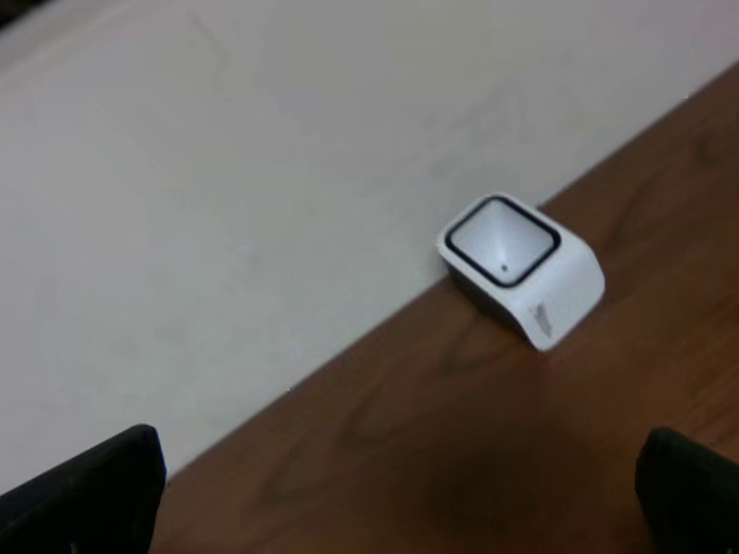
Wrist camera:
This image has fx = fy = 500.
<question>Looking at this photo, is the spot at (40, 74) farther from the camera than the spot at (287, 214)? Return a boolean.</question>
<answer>False</answer>
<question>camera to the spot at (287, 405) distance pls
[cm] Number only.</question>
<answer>51.8</answer>
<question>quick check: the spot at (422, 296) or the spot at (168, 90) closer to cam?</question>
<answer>spot at (168, 90)</answer>
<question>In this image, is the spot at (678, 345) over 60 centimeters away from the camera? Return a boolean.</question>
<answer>False</answer>
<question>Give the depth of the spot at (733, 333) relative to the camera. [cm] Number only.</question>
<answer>35.2</answer>
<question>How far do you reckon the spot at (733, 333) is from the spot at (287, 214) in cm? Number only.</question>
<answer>36.6</answer>
